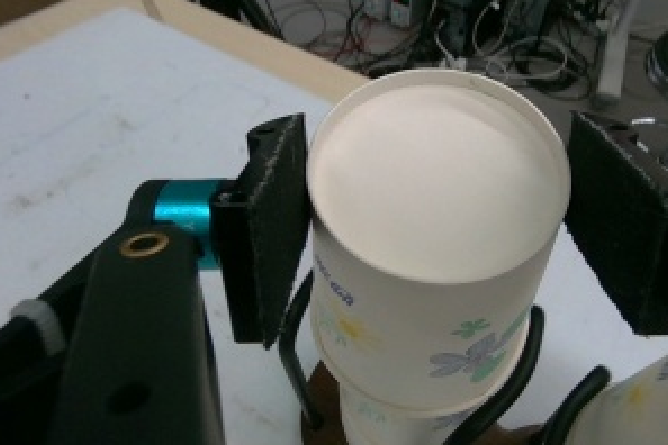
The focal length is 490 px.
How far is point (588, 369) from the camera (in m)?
0.304
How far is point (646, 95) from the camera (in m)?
1.595
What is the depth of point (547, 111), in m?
1.520
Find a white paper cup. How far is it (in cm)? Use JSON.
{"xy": [439, 171], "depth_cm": 10.0}
